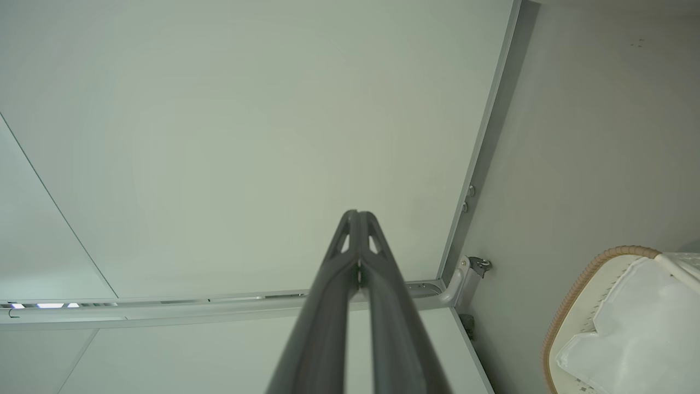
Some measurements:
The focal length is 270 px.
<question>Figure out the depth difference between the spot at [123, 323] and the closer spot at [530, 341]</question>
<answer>12.9 cm</answer>
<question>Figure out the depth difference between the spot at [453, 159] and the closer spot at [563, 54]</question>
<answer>21.8 cm</answer>
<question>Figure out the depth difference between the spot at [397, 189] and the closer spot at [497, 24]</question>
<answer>20.7 cm</answer>
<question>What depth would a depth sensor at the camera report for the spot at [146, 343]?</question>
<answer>73.4 cm</answer>
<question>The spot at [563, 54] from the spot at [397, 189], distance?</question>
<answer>47.1 cm</answer>
